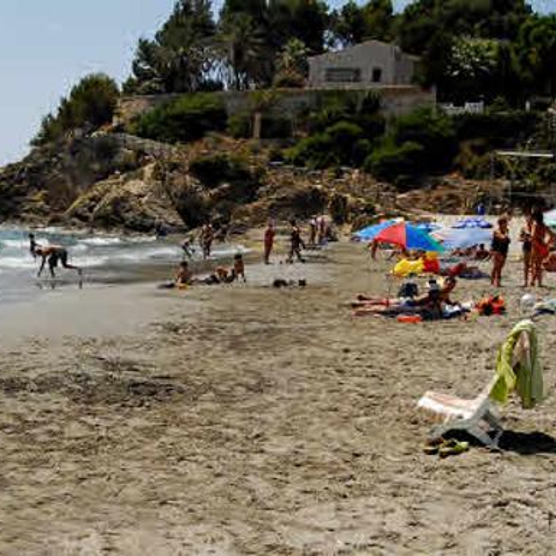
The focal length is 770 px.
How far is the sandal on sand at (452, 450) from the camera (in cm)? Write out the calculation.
Edges: (437, 452), (470, 446)
True size ~ 26.9 cm
Size in pixels = sqrt((470 - 437)**2 + (452 - 446)**2) = 34 px
Distance = focal length * true size / size in pixels = 770 * 26.9 / 34 = 609.2 cm
